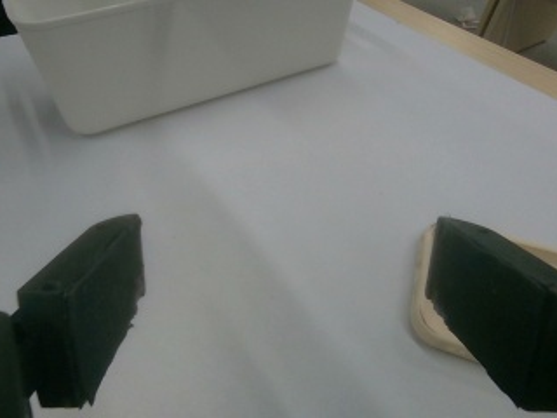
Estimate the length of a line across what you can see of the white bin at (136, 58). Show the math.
Actual span ≈ 22.9 cm
Edges: (37, 67), (314, 67)
Apparent span = 314 − 37 = 277 px
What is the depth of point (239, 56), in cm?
31.1
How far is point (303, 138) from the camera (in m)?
0.299
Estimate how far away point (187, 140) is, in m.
0.299
